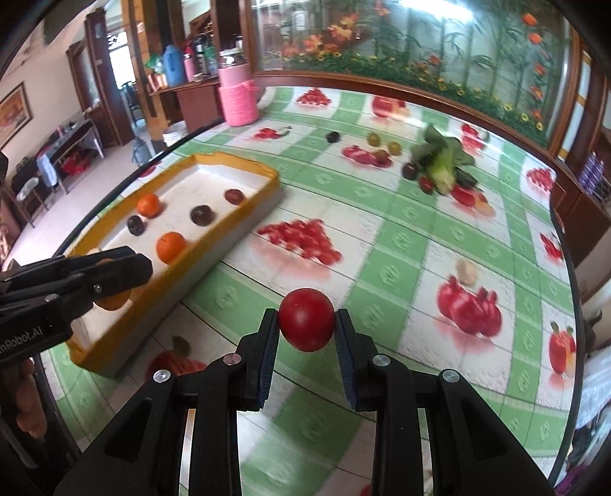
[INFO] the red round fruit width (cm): 2.8
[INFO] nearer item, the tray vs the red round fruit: red round fruit
